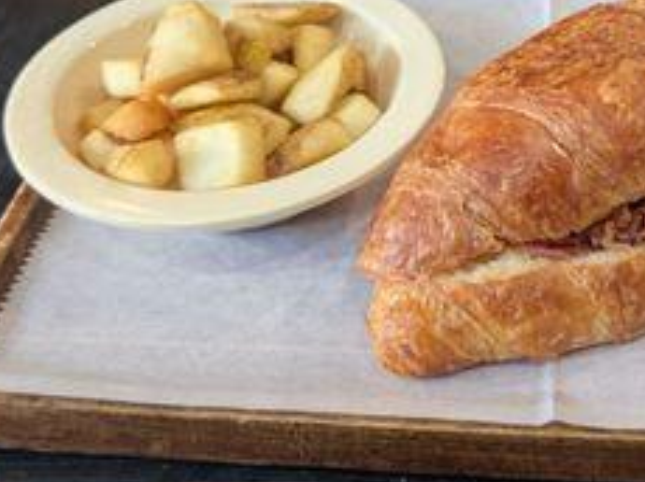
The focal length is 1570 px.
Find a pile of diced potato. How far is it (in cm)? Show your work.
Position in the image: (228, 99)
Opposite edges: (79, 133), (365, 65)
Size in pixels = sqrt((365 - 79)^2 + (133 - 65)^2) = 294 px
True size ≈ 8.9 cm
Depth = focal length * true size / size in pixels = 1570 * 8.9 / 294 = 47.5 cm
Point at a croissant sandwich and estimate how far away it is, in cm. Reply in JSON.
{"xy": [595, 183], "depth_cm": 41.9}
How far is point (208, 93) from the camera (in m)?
0.470
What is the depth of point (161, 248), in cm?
45.4
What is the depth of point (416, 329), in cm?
40.7
